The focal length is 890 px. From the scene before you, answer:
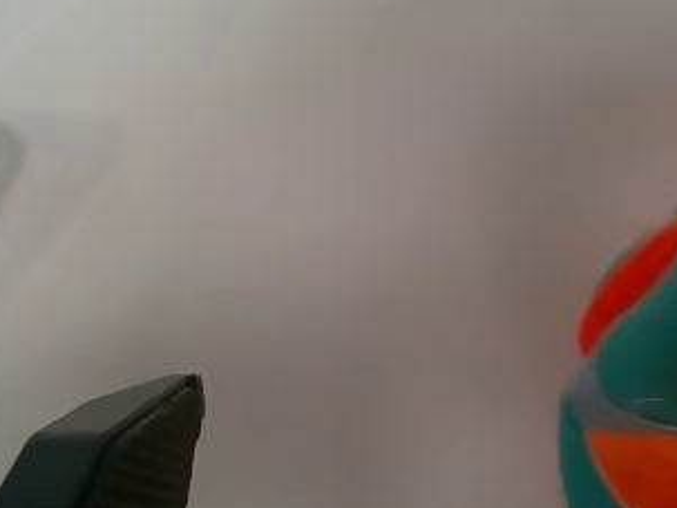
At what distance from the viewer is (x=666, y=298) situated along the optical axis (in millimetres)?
99

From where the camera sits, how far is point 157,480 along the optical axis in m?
0.084

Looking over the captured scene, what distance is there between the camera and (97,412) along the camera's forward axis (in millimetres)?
85

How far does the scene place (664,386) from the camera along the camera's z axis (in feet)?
0.347

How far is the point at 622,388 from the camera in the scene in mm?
115
